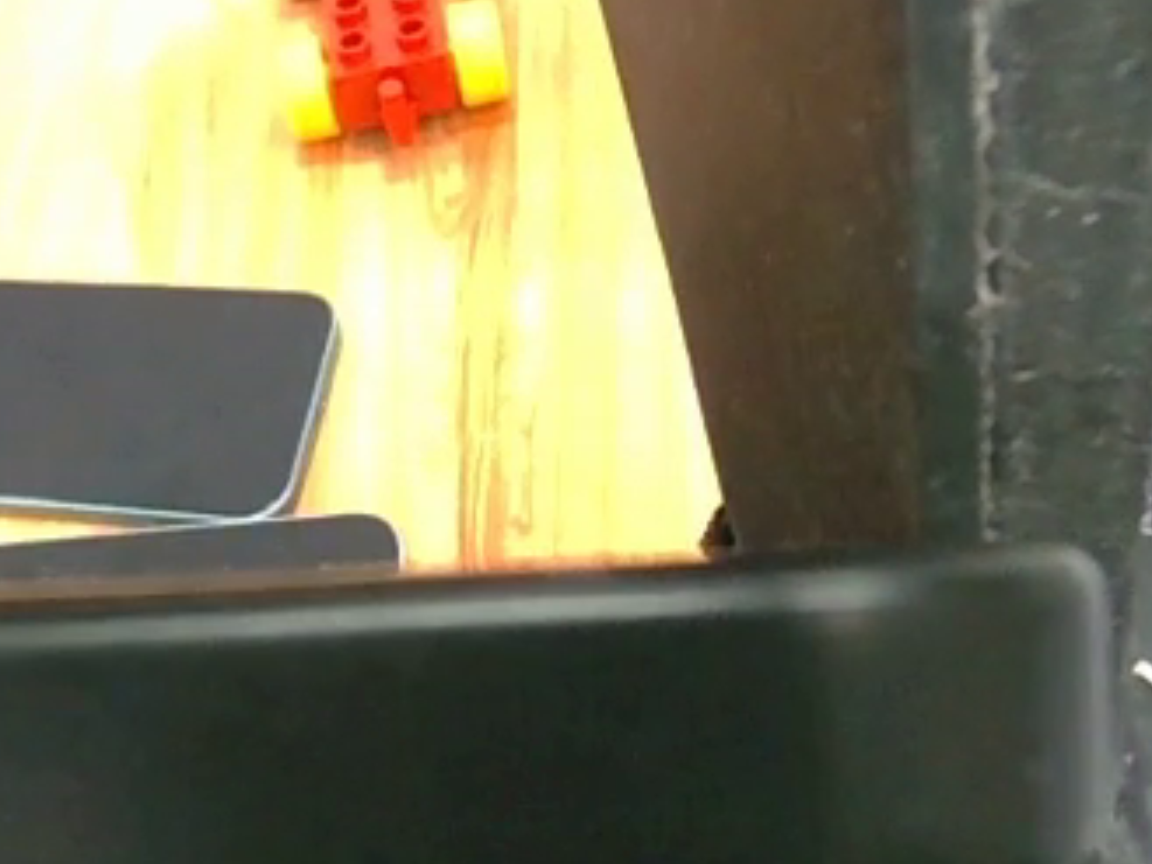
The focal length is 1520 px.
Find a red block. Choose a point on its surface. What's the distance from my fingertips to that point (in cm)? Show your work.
Where the fingertips would meet: at (377, 818), depth ≈ 14.9 cm
Red block: at (379, 22), depth ≈ 41.1 cm
Ahead = object depth - fingertip depth = 41.1 - 14.9 = 26.2 cm
Right of the fingertips ≈ -0.2 cm
Down from the fingertips ≈ -18.6 cm
Distance = √(ahead² + right² + down²) = √(26.2² + (-0.2)² + (-18.6)²) = 32.1 cm
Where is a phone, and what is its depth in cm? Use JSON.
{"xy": [99, 400], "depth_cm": 39.4}
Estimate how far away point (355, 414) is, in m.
0.38
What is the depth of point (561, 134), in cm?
41.5
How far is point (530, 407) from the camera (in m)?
0.37
